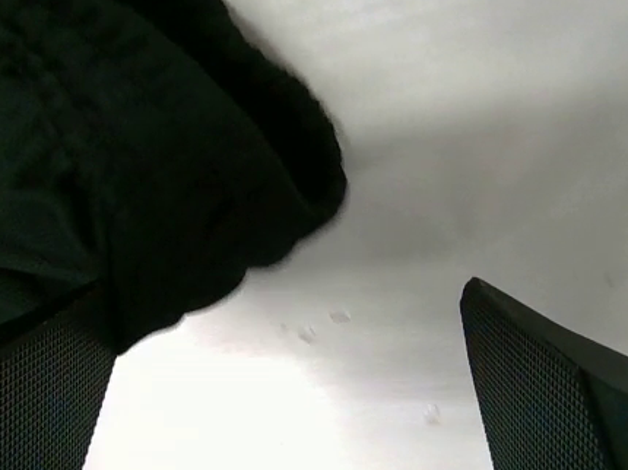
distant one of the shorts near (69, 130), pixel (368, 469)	pixel (368, 469)
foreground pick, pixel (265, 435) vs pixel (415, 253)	pixel (415, 253)
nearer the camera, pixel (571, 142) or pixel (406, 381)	pixel (571, 142)
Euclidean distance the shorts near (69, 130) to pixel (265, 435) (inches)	6
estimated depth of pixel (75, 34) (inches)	5
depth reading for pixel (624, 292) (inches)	6
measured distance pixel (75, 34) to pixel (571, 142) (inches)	5
